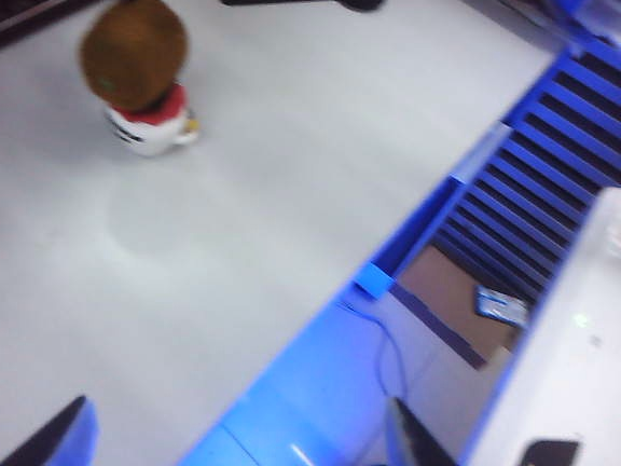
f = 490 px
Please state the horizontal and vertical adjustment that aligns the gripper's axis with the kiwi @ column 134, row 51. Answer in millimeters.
Shift 76 mm to the left and 24 mm up.
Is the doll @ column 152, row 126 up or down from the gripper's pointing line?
In the tool frame, the vertical direction toward the doll @ column 152, row 126 is down.
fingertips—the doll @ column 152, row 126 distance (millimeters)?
About 257 mm from the doll @ column 152, row 126.
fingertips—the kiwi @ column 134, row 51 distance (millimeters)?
About 227 mm from the kiwi @ column 134, row 51.
